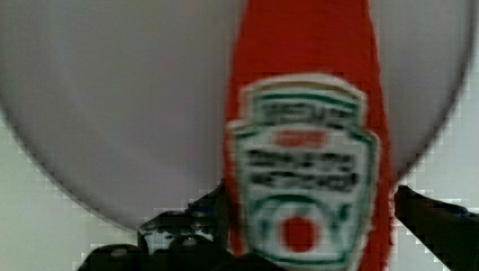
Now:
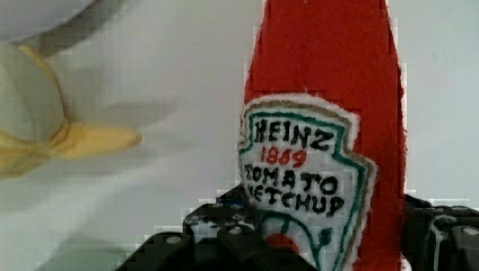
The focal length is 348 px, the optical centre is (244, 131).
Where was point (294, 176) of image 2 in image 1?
moved
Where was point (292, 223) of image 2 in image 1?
moved
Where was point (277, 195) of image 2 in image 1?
moved
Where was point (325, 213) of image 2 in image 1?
moved
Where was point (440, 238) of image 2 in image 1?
on the gripper
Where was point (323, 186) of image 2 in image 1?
moved
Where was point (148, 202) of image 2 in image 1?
out of view
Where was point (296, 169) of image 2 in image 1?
moved
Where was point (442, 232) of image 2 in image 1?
on the gripper
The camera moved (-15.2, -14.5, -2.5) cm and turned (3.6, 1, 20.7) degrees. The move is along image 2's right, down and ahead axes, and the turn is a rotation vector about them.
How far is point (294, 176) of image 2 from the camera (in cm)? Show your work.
Match in image 1: it moved, so can't triangulate
Depth by eye: about 12.6 cm
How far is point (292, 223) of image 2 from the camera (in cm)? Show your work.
Match in image 1: it moved, so can't triangulate
Depth by eye: about 12.6 cm
